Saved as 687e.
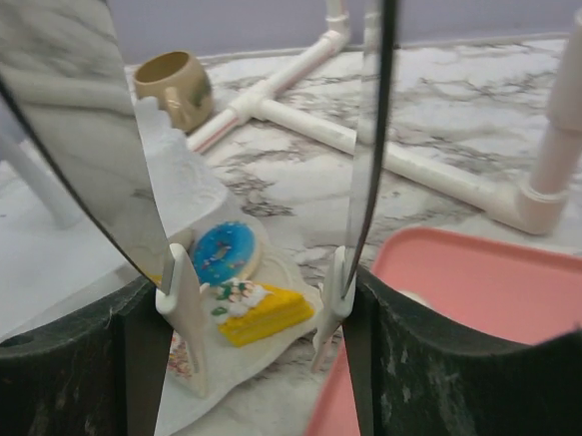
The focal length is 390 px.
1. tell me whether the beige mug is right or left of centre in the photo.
left
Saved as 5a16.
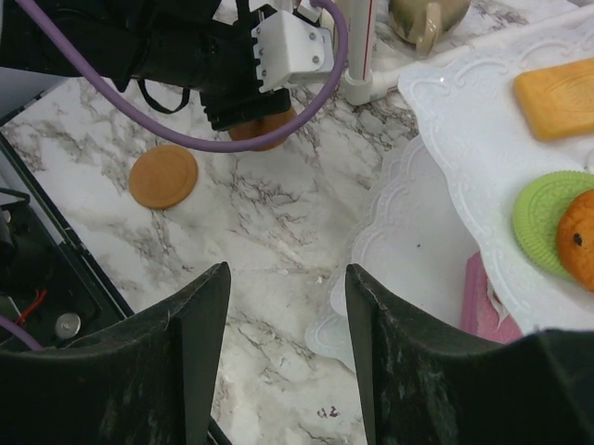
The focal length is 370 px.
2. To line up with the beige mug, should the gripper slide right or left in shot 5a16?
right
